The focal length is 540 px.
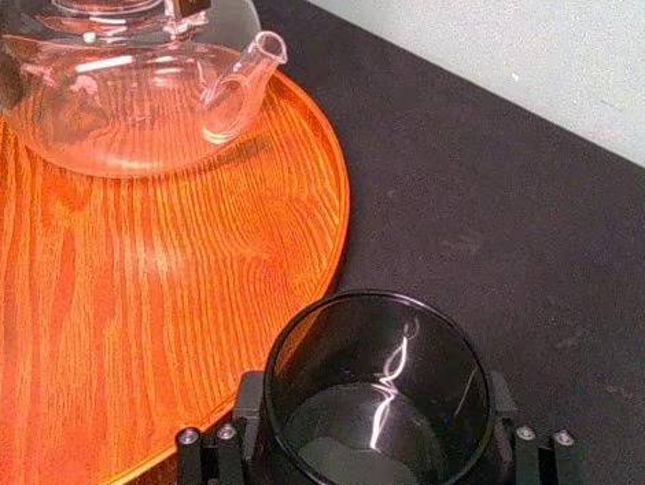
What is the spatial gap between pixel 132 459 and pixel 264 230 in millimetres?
119

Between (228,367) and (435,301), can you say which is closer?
(228,367)

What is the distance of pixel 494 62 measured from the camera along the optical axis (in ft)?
1.206

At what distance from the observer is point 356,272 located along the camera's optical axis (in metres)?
0.258

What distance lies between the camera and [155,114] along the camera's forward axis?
259 mm

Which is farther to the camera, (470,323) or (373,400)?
(470,323)

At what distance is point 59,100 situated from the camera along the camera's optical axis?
258 millimetres

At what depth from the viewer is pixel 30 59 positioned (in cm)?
25.6

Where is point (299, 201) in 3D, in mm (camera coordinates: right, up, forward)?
(-12, 22, 285)

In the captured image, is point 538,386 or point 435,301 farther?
point 435,301

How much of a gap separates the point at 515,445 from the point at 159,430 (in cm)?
12.4

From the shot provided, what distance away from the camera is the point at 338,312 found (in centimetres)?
18.2

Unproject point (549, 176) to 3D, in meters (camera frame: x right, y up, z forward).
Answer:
(0.135, 0.039, 0.313)

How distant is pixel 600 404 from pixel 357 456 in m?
0.104

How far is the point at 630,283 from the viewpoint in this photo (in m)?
0.258

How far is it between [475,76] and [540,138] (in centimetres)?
7.5

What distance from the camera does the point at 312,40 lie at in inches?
16.60

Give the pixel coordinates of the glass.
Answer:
[378,388]
